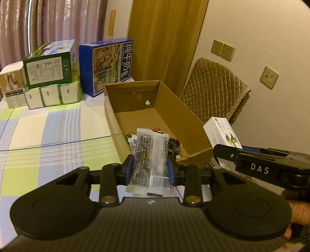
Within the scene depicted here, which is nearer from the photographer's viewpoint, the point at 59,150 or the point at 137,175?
the point at 137,175

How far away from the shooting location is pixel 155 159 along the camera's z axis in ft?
0.485

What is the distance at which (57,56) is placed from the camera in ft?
1.331

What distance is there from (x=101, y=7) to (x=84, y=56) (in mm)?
1044

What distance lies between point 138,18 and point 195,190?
2.693 feet

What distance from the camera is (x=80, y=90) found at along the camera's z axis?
0.549 meters

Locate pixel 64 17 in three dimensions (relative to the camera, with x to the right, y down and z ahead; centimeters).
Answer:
(-83.3, -102.0, 91.8)

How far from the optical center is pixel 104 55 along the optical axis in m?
0.545

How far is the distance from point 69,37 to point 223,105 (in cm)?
147.6

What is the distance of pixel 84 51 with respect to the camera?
48.8 cm

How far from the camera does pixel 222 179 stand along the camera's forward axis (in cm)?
7.5

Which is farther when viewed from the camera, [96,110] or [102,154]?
[96,110]

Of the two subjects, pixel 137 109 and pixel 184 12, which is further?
pixel 184 12

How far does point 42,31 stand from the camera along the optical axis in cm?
90.2

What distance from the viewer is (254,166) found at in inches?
4.22

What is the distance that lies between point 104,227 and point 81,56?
0.626 m

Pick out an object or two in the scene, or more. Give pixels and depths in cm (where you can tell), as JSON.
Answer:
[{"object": "open corrugated cardboard box", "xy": [166, 96], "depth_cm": 52.3}, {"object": "crinkly clear-plastic snack packet", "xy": [150, 157]}, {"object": "checked tablecloth", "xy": [54, 136], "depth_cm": 41.3}]

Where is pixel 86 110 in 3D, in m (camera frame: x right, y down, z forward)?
(-0.258, -0.054, 0.542)
